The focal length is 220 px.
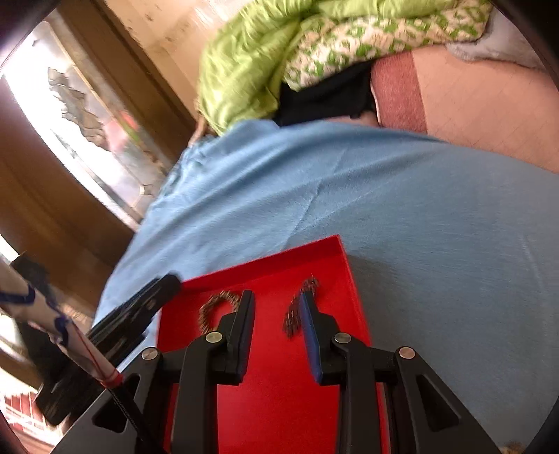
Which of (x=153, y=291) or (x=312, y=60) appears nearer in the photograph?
(x=153, y=291)

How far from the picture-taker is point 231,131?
470mm

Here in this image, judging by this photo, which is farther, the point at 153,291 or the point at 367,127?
the point at 367,127

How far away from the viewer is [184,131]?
34.60 inches

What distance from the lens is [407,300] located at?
0.171 m

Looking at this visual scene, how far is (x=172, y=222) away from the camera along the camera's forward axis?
38.9cm

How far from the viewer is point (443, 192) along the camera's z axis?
212 mm

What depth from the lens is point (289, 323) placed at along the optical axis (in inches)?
7.83

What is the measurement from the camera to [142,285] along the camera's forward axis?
33.5 cm

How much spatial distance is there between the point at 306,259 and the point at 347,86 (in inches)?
15.17

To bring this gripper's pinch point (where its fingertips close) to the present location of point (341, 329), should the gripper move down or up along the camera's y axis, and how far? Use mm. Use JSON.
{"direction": "down", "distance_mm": 46}

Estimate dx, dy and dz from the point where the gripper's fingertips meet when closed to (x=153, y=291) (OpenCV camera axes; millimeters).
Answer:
(-96, 2, 15)

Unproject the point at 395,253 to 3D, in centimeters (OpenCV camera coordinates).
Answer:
(12.7, 1.3, 20.3)

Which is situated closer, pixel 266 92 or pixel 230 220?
pixel 230 220

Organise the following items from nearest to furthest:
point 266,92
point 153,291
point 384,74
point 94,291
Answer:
point 153,291
point 384,74
point 266,92
point 94,291

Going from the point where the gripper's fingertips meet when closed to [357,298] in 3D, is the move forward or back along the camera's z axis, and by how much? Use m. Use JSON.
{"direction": "forward", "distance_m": 0.033}

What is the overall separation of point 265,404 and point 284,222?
0.226m

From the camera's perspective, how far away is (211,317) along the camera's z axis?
0.792 ft

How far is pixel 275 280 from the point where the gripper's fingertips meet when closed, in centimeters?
11.2

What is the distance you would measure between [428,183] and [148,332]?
1.527 ft

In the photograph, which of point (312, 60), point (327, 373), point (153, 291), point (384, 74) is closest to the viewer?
point (327, 373)

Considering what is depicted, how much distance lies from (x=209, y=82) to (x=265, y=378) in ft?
2.165

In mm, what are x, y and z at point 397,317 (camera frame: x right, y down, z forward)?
(112, 71, 167)

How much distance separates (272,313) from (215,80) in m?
0.566

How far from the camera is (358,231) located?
0.786 feet

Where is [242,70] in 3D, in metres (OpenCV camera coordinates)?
(-0.076, -0.385, 0.365)
